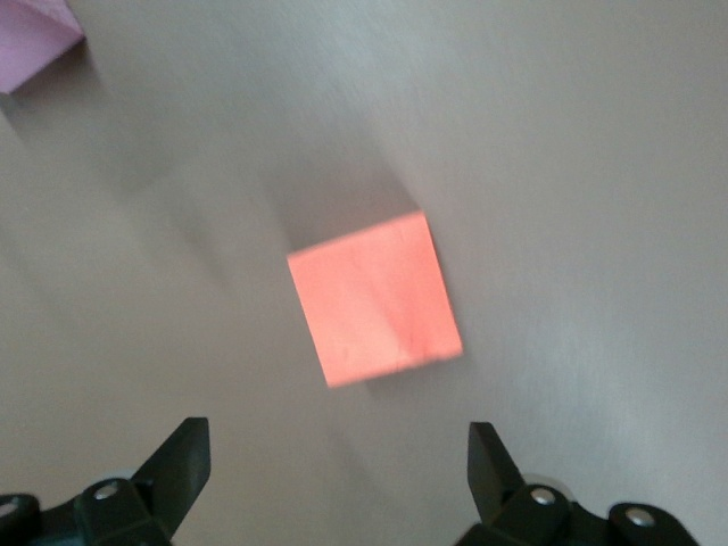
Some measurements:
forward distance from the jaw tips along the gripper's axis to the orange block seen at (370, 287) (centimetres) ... 2.8
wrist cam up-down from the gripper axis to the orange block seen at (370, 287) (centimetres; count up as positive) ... 5.6
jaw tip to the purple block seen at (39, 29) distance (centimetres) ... 25.9
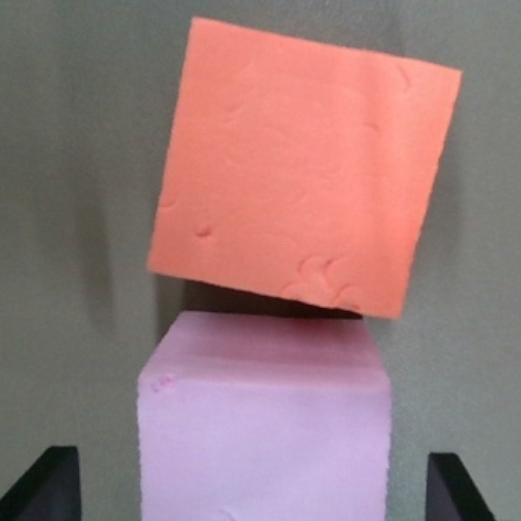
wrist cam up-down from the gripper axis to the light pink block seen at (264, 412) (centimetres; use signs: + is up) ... 2.7
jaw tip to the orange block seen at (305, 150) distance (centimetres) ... 9.3
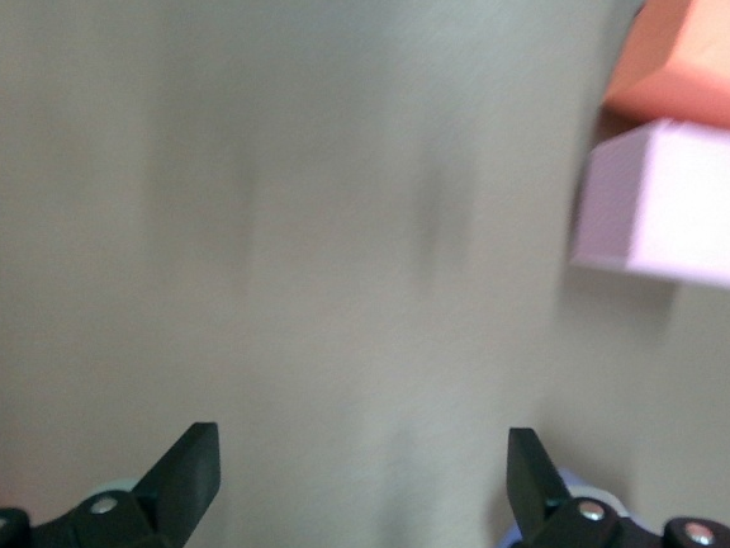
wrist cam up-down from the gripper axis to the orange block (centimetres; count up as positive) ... 14.5
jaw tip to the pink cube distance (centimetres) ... 16.2
